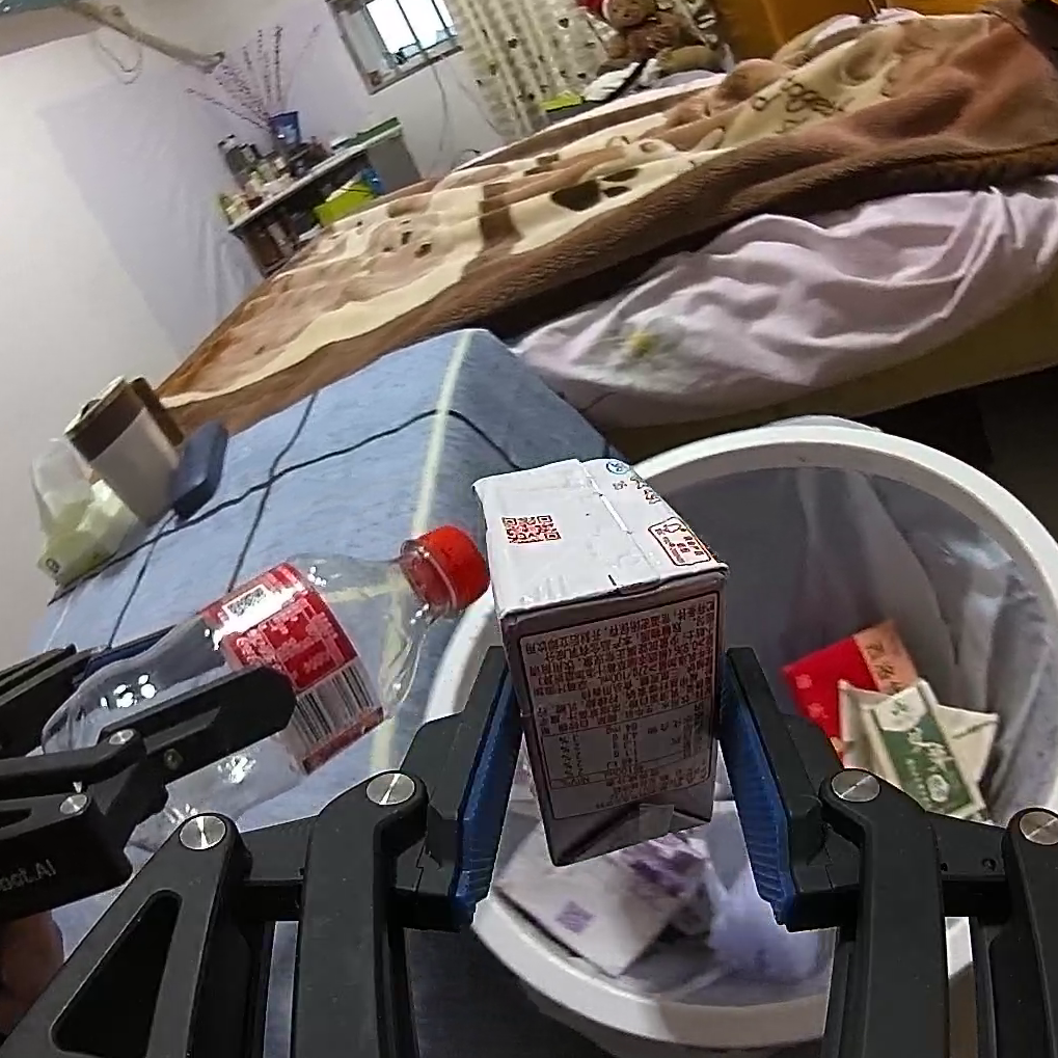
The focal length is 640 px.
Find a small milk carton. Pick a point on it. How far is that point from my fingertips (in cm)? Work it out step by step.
Where the fingertips would meet: at (615, 685), depth ~ 12.9 cm
Small milk carton: at (616, 652), depth ~ 9.8 cm
Ahead = object depth - fingertip depth = 9.8 - 12.9 = -3.1 cm
Right of the fingertips ~ 0.0 cm
Down from the fingertips ~ -1.4 cm
Straight-line distance = sqrt(ahead**2 + right**2 + down**2) = sqrt((-3.1)**2 + 0.0**2 + (-1.4)**2) = 3.4 cm
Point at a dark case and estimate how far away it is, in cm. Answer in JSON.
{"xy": [200, 455], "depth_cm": 52.9}
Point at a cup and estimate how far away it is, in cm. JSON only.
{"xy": [128, 444], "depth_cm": 48.4}
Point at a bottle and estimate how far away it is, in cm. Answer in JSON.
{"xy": [294, 642], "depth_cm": 15.6}
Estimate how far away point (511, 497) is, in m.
0.121
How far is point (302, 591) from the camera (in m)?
0.166
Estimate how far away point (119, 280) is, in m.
1.534
